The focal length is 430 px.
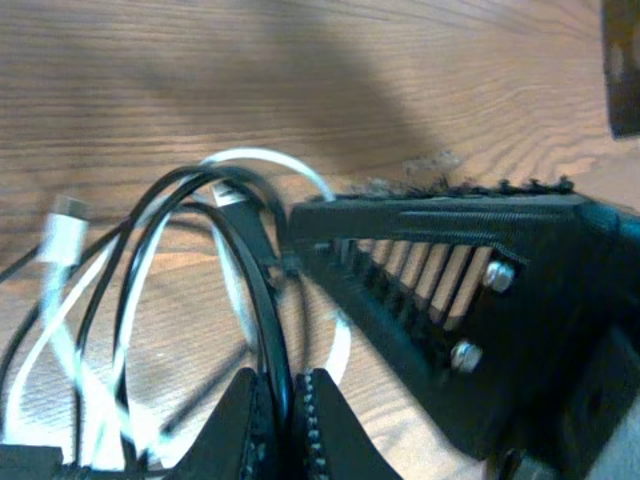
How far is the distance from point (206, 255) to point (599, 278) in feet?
0.817

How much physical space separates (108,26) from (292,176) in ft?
0.546

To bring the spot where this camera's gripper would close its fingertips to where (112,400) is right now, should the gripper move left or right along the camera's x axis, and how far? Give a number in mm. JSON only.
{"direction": "left", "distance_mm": 118}

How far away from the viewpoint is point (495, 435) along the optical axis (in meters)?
0.103

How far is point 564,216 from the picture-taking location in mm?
93

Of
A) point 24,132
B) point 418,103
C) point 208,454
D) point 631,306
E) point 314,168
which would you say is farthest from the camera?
point 418,103

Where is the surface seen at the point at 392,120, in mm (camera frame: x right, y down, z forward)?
(69, -114, 422)

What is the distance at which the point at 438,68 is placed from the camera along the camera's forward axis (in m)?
0.470

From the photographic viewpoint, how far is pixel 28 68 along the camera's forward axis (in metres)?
0.247

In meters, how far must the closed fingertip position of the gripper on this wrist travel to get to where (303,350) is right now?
0.247

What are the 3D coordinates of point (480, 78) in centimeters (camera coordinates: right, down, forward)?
(18.4, -18.7, 51.3)

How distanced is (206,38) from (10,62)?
133 millimetres

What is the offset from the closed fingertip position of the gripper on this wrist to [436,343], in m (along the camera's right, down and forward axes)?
(0.037, -0.009, 0.014)

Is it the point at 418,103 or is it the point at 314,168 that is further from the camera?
the point at 418,103

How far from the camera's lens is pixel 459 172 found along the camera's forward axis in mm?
471

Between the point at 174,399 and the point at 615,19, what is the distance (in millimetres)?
283

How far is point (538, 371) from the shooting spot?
0.319 ft

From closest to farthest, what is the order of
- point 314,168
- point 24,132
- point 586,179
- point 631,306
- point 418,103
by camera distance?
point 631,306, point 24,132, point 314,168, point 418,103, point 586,179

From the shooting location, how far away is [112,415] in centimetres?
25.3

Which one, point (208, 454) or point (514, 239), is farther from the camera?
point (514, 239)

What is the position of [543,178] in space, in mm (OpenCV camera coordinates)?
(279, -78, 565)

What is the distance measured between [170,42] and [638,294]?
0.311 metres

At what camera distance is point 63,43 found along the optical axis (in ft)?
0.852

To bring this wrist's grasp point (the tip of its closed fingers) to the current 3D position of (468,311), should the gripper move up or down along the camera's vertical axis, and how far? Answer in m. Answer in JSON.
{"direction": "up", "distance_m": 0.017}

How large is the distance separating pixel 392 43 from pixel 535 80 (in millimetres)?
254

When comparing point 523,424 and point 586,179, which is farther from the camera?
point 586,179

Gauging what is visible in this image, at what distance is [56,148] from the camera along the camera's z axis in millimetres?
251
